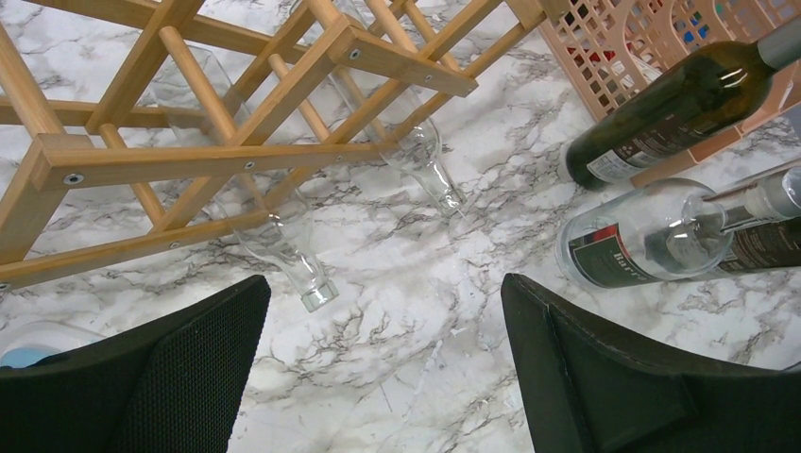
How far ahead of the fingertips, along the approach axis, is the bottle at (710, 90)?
approx. 220 millimeters

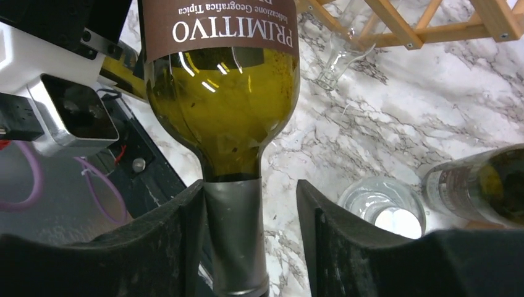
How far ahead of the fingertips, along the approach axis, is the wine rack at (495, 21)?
approx. 173 millimeters

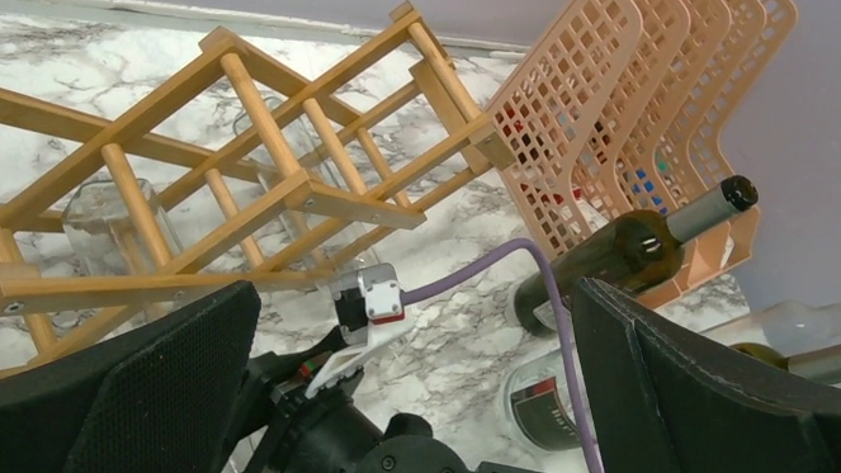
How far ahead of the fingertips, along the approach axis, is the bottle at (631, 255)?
approx. 205 millimeters

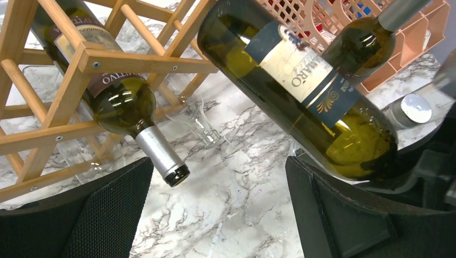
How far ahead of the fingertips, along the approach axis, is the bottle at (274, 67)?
approx. 91 millimeters

